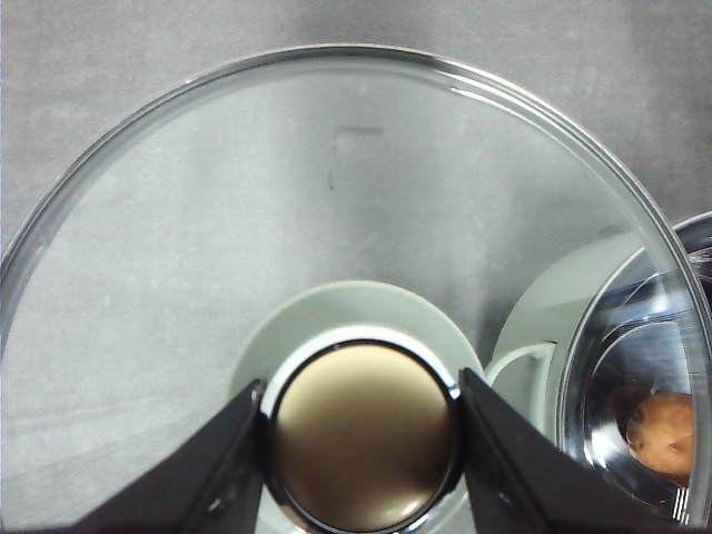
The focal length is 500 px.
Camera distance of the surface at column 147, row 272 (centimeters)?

Depth: 39.2 cm.

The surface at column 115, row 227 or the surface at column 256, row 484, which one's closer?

The surface at column 256, row 484, I think.

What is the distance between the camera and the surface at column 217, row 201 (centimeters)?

Around 40.2 cm.

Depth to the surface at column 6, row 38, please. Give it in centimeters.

The surface at column 6, row 38 sits about 41.8 cm away.

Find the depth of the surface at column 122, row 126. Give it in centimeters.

It's 16.3 cm away.

